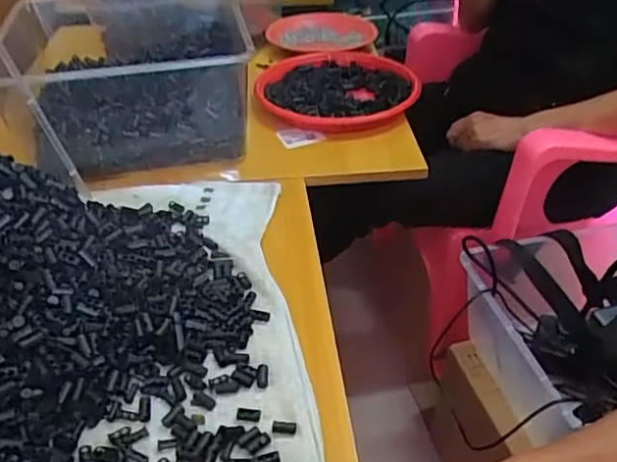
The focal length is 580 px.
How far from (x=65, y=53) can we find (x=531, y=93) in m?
0.917

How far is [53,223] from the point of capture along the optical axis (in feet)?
1.767

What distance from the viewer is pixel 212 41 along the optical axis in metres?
0.859

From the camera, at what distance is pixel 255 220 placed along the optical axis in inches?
25.18

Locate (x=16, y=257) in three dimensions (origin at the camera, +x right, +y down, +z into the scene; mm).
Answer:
(-249, 23, 510)

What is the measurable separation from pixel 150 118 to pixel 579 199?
25.12 inches

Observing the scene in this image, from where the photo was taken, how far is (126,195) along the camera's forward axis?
0.687m

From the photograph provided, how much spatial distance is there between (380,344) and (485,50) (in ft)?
1.984

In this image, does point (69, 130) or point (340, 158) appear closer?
point (69, 130)

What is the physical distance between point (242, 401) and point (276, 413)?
0.096 ft

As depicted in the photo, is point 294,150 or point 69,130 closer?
point 69,130

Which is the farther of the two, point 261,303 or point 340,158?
point 340,158

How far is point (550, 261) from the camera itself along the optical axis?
2.780ft

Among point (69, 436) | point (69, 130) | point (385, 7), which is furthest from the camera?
point (385, 7)

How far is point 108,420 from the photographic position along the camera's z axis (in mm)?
452

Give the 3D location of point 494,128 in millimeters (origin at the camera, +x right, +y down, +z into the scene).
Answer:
(283, -155, 875)

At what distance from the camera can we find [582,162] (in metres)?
0.828

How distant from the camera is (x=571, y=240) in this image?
2.658 feet

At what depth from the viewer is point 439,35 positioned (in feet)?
3.593

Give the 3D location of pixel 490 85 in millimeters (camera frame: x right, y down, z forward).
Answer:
(288, -229, 908)

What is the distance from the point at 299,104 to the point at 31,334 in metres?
0.502

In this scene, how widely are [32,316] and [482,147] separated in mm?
658

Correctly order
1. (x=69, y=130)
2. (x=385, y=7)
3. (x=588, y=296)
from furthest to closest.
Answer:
(x=385, y=7) > (x=588, y=296) > (x=69, y=130)
